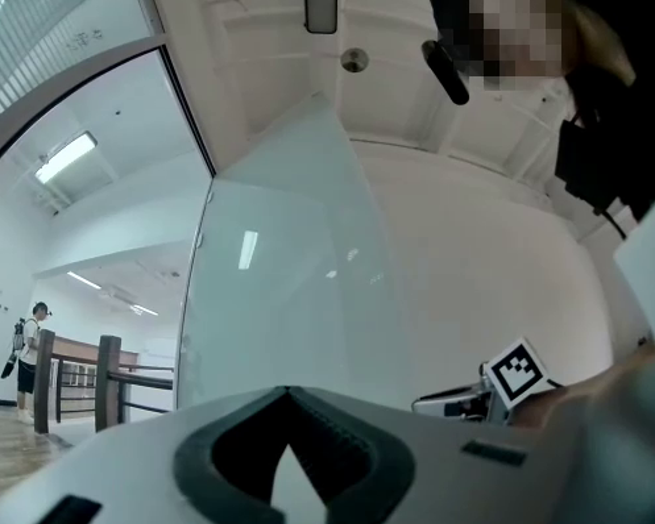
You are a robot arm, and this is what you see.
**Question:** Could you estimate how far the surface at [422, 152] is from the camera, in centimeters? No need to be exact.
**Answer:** Maybe 238 cm.

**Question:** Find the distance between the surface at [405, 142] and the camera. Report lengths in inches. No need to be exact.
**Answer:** Roughly 96 in.

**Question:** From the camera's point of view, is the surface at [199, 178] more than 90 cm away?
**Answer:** yes

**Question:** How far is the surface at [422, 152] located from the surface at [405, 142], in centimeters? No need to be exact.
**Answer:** My estimate is 25 cm.

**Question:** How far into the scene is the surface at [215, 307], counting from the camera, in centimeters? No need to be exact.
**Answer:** Depth: 68 cm.

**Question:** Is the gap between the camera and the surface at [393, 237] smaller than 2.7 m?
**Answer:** yes

